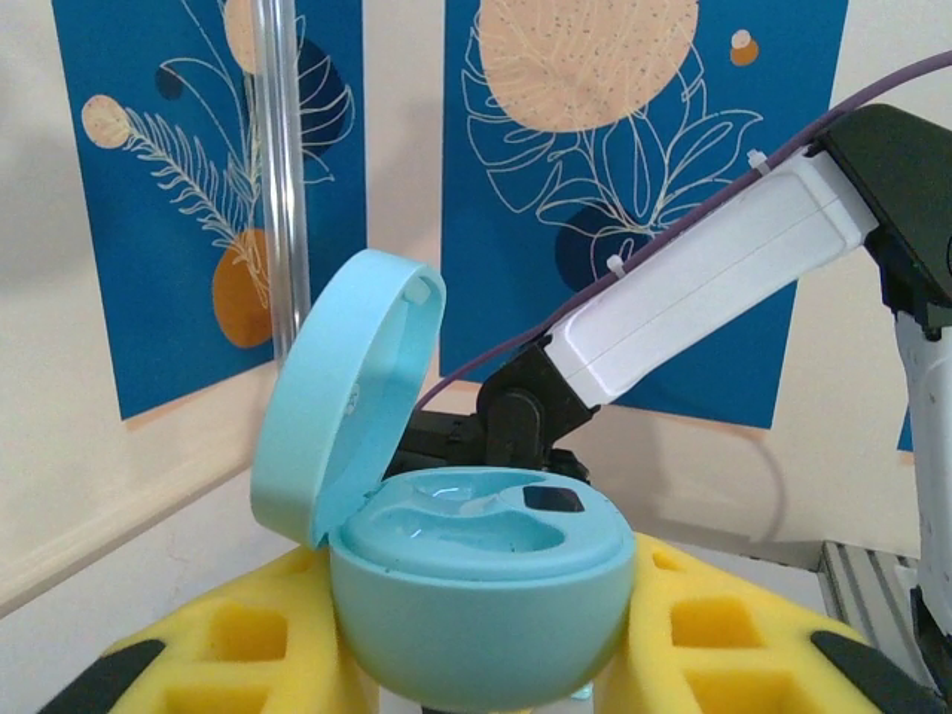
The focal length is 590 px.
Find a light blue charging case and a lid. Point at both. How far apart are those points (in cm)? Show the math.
Light blue charging case: pixel (484, 580), depth: about 5.9 cm
Lid: pixel (354, 368), depth: about 6.8 cm
Offset across the image: about 2.6 cm
Depth offset = 6.8 - 5.9 = 0.9 cm
Total distance = sqrt(offset across the image^2 + depth offset^2) = sqrt(2.6^2 + 0.9^2) = 2.8 cm
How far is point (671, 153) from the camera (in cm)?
63.3
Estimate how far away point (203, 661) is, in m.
0.061
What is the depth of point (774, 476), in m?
0.676
